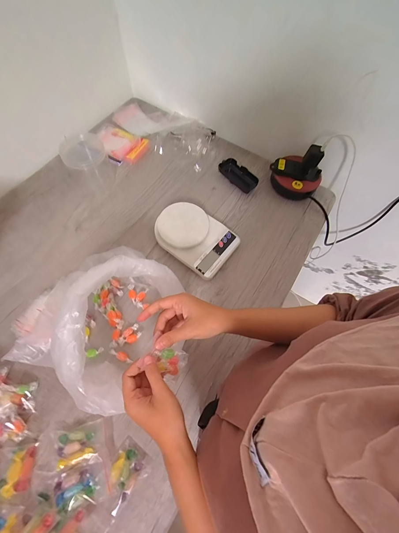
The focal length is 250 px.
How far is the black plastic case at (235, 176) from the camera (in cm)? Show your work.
Edges: (221, 161), (254, 188)
True span ≈ 10.9 cm
Span in pixels = √((254 − 221)² + (188 − 161)²) = 43 px
Distance = focal length × true span ÷ span in pixels = 250 × 10.9 ÷ 43 = 63.4 cm
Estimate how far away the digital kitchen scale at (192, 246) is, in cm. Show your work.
Edges: (160, 212), (226, 261)
True span ≈ 18.0 cm
Span in pixels = √((226 − 160)² + (261 − 212)²) = 82 px
Distance = focal length × true span ÷ span in pixels = 250 × 18.0 ÷ 82 = 54.9 cm
